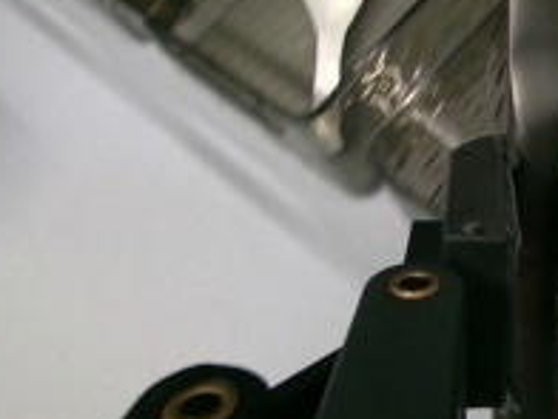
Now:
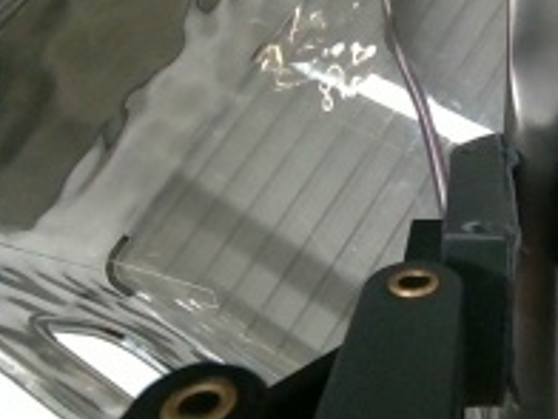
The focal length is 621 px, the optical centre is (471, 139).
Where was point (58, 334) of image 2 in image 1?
hidden
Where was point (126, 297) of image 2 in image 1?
hidden
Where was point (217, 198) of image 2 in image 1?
hidden
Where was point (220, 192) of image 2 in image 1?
hidden
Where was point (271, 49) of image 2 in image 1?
hidden
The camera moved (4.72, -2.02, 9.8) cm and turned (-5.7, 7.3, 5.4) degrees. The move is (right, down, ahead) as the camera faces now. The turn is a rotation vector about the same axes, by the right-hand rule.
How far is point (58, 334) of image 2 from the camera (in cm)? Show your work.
Same point in image 1: hidden, so can't triangulate
Depth by eye: about 11.9 cm
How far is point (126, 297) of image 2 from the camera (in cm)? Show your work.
Same point in image 1: hidden, so can't triangulate
Depth by eye: about 17.4 cm
